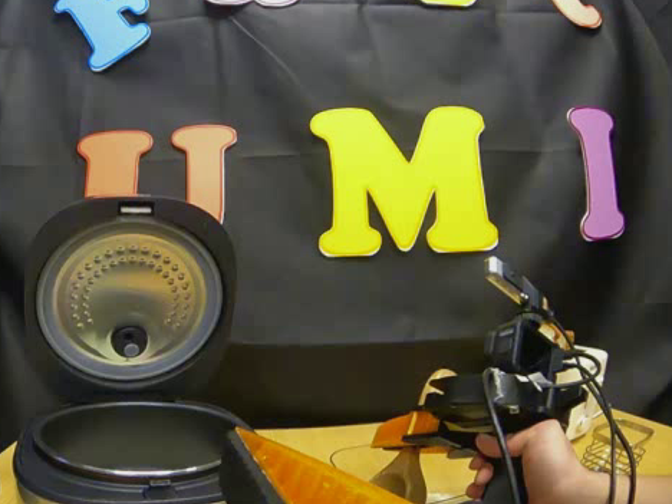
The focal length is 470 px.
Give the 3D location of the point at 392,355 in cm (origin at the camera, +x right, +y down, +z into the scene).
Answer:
(11.3, 20.0, 80.0)

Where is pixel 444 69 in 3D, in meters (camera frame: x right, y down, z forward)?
(0.252, -0.381, 0.824)

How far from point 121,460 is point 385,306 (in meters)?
0.518

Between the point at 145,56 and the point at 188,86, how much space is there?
0.138 meters

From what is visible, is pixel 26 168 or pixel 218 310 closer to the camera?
pixel 218 310

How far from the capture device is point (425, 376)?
817 millimetres

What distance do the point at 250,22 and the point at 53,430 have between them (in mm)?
896

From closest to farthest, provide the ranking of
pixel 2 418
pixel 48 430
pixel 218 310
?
pixel 48 430 → pixel 218 310 → pixel 2 418

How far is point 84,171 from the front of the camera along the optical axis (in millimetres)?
781

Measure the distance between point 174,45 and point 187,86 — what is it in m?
0.124

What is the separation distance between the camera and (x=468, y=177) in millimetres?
809

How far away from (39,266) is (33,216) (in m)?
0.490

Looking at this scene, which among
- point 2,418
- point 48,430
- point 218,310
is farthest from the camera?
point 2,418

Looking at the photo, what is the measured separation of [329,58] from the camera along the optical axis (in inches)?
32.46

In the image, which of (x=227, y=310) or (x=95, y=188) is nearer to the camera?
(x=227, y=310)

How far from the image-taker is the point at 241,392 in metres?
0.767

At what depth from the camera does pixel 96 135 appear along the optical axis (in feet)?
2.612

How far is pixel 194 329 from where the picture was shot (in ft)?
1.518

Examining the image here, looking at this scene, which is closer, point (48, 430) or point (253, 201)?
point (48, 430)

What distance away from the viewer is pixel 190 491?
0.257 metres

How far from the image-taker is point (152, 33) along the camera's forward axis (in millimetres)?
829

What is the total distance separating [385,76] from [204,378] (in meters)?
0.679

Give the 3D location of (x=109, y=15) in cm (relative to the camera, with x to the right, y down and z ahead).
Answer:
(-44.8, -63.1, 82.2)
